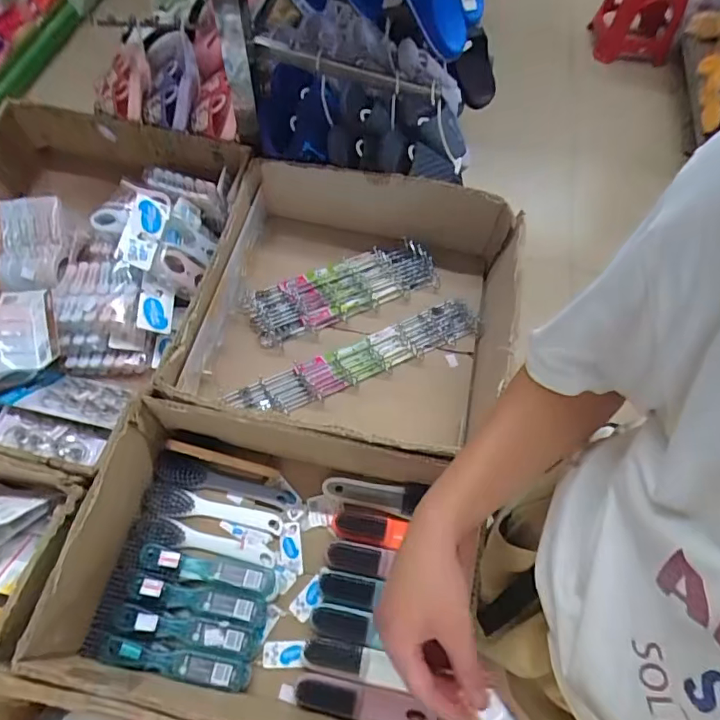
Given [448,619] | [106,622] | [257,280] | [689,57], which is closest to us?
[448,619]

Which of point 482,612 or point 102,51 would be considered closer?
point 482,612

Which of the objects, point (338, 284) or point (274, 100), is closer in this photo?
point (338, 284)

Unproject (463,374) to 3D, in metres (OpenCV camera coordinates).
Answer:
(0.166, 0.023, 0.795)

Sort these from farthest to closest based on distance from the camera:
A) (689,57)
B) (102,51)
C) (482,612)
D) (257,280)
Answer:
(689,57) > (102,51) > (257,280) > (482,612)

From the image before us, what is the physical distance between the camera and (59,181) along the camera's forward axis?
93.9 cm

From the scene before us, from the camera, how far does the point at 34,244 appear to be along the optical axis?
0.824 metres

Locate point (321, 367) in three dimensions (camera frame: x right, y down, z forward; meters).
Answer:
(-0.060, 0.012, 0.777)

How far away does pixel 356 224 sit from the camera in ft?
2.988

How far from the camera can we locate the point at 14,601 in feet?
1.756

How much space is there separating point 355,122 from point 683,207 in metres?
0.782

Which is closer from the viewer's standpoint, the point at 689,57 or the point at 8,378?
the point at 8,378

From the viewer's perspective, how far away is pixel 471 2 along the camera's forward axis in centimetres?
69.9

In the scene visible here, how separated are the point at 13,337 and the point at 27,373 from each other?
59 millimetres

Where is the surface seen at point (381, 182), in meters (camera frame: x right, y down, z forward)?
(0.034, -0.284, 0.794)

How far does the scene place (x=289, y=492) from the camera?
0.707 m

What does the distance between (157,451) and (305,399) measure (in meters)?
0.219

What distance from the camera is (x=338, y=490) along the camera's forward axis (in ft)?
2.316

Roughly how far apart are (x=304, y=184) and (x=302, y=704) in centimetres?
75.2

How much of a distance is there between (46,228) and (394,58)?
2.557 ft

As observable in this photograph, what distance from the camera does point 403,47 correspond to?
0.995 meters

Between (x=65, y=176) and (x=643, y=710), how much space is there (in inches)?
44.44

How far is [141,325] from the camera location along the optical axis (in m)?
0.747
